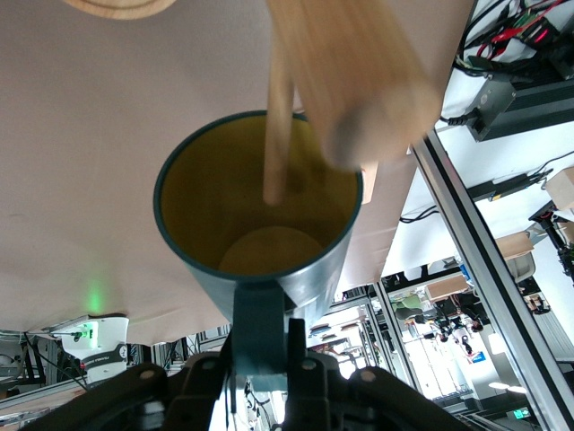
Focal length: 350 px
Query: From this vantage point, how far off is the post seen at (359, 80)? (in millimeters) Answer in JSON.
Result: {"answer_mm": 61}
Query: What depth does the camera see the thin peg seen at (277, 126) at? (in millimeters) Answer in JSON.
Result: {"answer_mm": 138}
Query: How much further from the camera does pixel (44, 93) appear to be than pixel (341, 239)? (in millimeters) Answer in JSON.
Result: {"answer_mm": 238}
